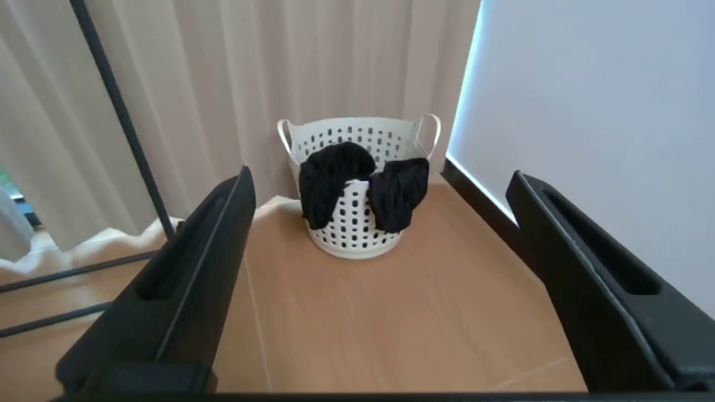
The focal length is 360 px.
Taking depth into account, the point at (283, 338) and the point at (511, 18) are 107 cm apart.
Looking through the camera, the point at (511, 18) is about 101 cm away.
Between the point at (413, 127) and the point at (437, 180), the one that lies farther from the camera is the point at (437, 180).
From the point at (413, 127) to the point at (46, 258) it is 120 cm.
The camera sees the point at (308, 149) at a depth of 116 cm.
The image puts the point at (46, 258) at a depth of 110 cm.
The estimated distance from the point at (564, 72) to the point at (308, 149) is 74 cm.
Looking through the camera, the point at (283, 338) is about 91 cm away.
